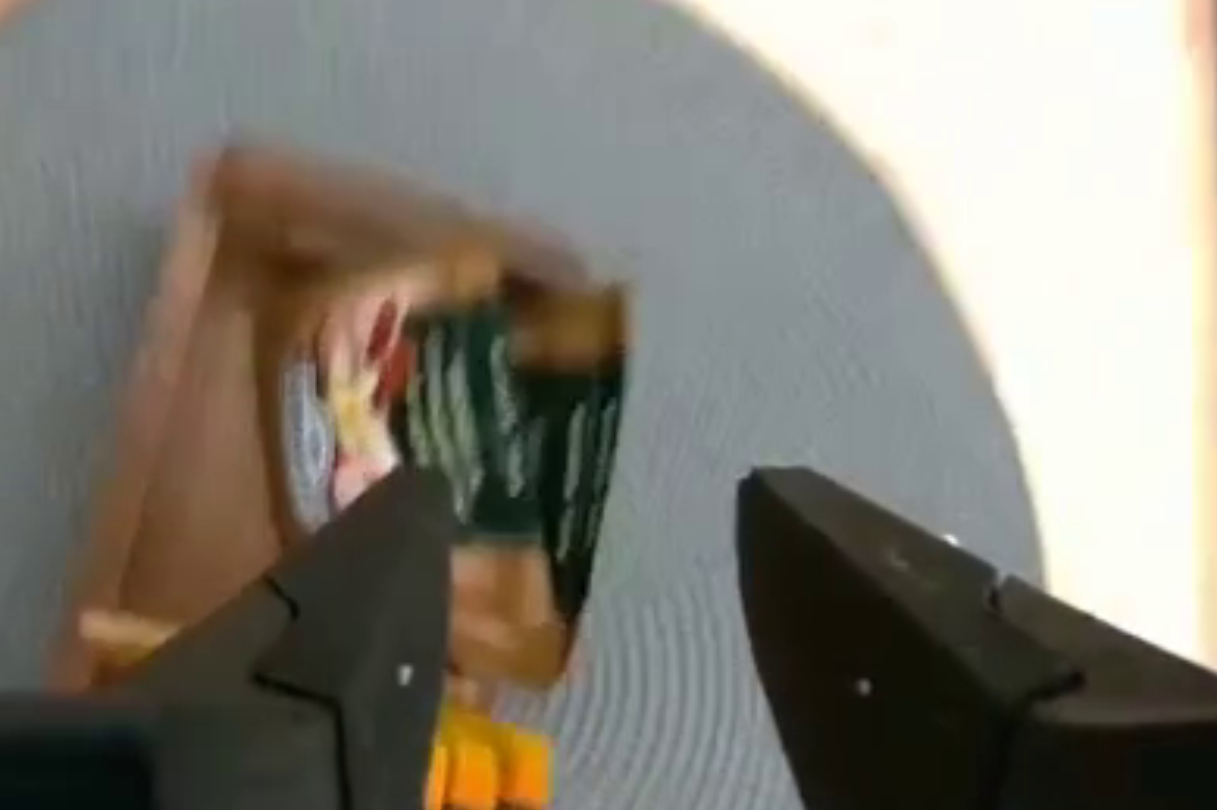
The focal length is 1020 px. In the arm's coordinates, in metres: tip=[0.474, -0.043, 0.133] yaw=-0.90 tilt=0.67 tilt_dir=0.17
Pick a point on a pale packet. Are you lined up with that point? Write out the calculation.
Pale packet: pixel (445, 417)
Spot straight below the gripper: (335, 509)
Gap right in the image ≈ 0.005 m
Gap up in the image ≈ 0.015 m
Image right, in the arm's axes = (cos(yaw), sin(yaw)) = (cos(-0.90), sin(-0.90)) = (0.622, -0.783)
Image up, in the arm's axes = (-sin(yaw), cos(yaw)) = (0.783, 0.622)
Move = gap right · image right + gap up · image up = 0.005 · (0.622, -0.783) + 0.015 · (0.783, 0.622) = (0.015, 0.005) m
New position = tip + move = (0.474, -0.043) + (0.015, 0.005) = (0.489, -0.038) m
Length of the move = √(0.015² + 0.005²) = 0.016 m
Lined up (within 0.02 m)? 0.016 < 0.02, so yes
